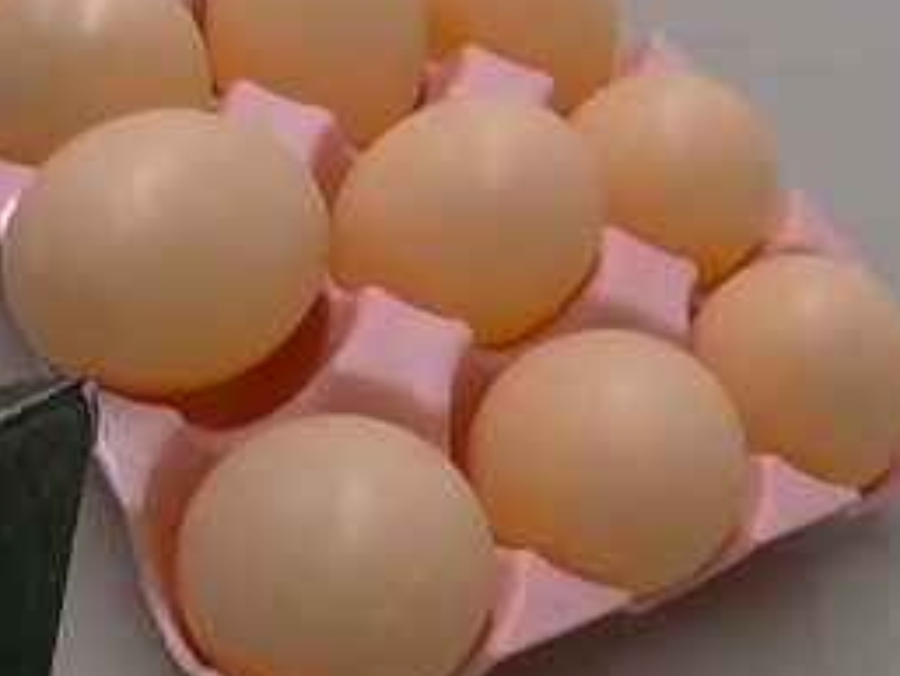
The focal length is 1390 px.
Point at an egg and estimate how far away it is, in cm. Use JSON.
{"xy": [337, 558], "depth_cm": 16.9}
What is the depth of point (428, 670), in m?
0.175
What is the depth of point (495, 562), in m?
0.182
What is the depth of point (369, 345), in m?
0.203
